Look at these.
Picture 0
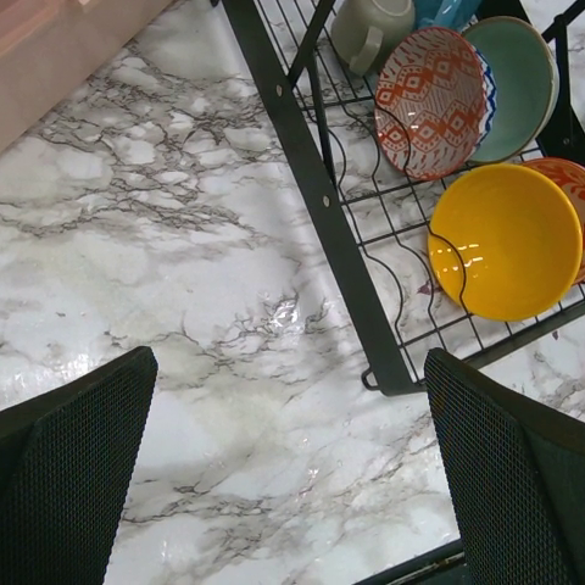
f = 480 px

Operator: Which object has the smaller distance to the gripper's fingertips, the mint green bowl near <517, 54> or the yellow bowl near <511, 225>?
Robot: The yellow bowl
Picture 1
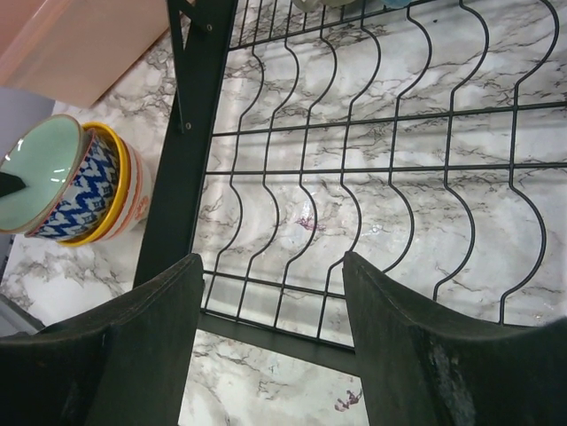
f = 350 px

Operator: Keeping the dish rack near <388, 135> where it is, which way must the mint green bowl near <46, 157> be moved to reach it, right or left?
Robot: Right
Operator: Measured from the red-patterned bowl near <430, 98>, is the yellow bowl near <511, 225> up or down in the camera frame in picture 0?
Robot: Down
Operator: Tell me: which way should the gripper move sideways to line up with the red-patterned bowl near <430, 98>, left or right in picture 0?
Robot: Right
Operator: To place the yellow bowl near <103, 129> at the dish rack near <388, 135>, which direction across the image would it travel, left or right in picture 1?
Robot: Right
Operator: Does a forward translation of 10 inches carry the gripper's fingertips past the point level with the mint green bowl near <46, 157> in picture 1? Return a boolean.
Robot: True
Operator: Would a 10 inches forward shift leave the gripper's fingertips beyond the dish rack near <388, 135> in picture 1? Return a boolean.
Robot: True
